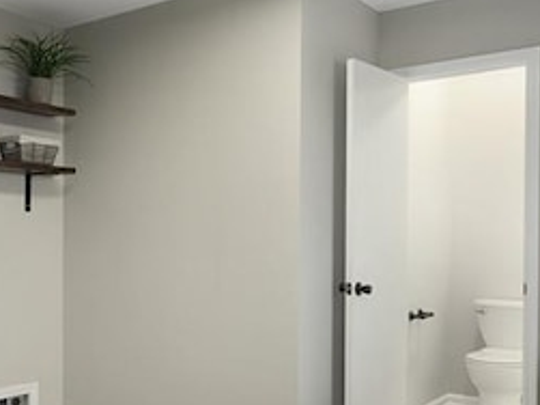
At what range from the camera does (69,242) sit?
416cm

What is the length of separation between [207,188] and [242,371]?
0.92 metres

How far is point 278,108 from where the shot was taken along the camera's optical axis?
344 centimetres

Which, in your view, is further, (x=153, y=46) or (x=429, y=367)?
(x=429, y=367)

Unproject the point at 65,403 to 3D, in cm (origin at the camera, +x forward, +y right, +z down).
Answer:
(413, -122, 120)

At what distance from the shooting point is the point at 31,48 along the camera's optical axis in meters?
3.91

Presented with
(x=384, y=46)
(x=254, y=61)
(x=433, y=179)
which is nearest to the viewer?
(x=254, y=61)

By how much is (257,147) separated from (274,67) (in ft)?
1.24

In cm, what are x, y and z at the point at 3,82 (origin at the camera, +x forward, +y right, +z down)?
(387, -148, -67)

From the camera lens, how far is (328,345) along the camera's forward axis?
3624 mm

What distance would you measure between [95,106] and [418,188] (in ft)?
6.80

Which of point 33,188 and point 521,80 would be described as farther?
point 521,80

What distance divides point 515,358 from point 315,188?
1815mm

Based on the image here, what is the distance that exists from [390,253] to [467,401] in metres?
1.73

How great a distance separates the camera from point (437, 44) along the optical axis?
396 cm

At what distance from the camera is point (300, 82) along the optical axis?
340cm

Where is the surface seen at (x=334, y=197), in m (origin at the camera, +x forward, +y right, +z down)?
(3.71, 0.30, -0.02)

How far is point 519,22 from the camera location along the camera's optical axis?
3721mm

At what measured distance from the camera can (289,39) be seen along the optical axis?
3.43 m

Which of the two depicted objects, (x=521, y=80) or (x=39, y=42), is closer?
(x=39, y=42)

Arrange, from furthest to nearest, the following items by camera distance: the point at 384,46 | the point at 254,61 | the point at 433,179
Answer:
the point at 433,179, the point at 384,46, the point at 254,61

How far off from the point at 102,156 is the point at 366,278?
63.2 inches

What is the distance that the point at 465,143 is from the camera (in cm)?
522
